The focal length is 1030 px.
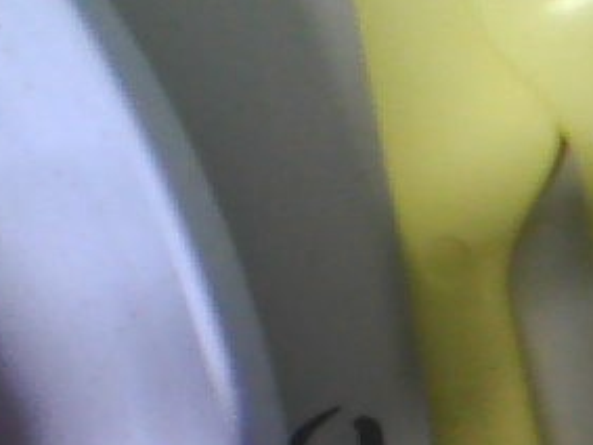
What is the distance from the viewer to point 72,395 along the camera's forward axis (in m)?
0.14

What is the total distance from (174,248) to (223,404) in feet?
0.07

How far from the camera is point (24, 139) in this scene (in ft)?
0.45

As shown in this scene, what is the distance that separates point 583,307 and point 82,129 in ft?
0.21

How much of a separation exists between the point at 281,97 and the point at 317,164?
1.0cm

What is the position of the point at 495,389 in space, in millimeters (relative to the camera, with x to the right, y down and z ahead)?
(24, 20, 122)

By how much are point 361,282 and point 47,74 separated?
0.05 meters

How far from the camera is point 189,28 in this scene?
0.465 ft

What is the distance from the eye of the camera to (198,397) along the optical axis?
4.94 inches

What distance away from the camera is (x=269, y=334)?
0.14 m

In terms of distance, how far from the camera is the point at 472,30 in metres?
0.12

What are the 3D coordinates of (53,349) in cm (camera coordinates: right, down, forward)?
(-3.3, 1.7, 13.9)

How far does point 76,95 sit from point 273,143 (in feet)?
0.09

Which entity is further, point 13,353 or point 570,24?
point 13,353

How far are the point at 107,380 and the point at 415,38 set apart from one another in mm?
59

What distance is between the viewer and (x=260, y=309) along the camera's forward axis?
0.14 m

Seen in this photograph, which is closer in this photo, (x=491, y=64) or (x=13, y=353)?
(x=491, y=64)

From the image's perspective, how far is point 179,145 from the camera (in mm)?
131

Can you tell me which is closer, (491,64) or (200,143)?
(491,64)

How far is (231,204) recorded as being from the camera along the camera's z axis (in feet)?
0.46

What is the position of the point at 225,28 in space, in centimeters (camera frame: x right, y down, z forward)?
(-0.9, -2.5, 13.9)
